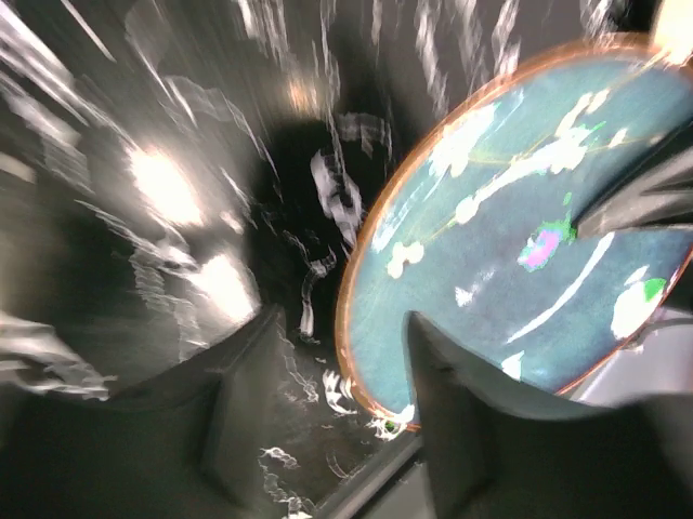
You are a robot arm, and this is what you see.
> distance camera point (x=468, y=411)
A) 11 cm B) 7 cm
B
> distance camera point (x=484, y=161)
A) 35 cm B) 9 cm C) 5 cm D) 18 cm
D
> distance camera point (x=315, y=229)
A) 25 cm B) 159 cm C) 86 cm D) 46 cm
A
